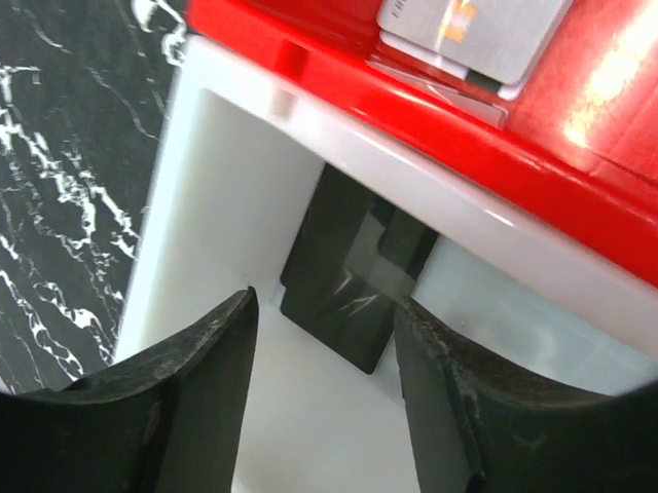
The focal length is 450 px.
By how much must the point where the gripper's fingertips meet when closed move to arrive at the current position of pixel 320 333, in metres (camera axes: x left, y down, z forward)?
(0.002, 0.020, 0.051)

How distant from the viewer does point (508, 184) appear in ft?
0.253

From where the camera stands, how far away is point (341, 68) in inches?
3.51

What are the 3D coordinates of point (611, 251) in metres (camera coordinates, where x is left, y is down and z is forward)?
(-0.046, 0.001, 0.071)

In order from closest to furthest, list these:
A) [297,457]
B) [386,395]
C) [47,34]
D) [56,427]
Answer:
[56,427], [386,395], [297,457], [47,34]

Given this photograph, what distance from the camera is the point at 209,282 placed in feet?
0.530

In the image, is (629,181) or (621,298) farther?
(629,181)

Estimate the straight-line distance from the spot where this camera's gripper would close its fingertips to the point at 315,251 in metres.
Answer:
0.047

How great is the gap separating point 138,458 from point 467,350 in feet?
0.218

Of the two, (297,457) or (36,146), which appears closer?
(297,457)

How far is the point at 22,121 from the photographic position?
0.312 metres

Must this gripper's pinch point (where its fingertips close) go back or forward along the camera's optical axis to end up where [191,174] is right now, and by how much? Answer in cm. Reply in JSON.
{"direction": "back", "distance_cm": 2.6}

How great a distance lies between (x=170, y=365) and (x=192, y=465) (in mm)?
21

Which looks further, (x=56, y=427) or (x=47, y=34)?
(x=47, y=34)

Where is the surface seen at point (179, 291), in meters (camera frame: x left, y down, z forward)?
(0.050, 0.015, 0.150)

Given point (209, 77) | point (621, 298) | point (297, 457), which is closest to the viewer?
point (621, 298)

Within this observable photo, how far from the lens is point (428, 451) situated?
106mm

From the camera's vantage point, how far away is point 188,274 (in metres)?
0.148

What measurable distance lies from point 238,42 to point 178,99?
2.5cm

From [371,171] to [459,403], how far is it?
0.048 m

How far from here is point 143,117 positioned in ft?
0.797

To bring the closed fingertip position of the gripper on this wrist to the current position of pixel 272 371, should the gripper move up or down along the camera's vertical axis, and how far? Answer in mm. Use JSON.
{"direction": "down", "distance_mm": 43}

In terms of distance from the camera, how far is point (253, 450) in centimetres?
24.4

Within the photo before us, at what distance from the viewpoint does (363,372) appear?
7.64 inches

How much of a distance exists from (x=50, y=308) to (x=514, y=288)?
34.1 centimetres

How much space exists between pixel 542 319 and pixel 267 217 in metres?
0.104

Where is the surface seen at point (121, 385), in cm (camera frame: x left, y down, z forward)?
(3.5, 2.3, 7.4)
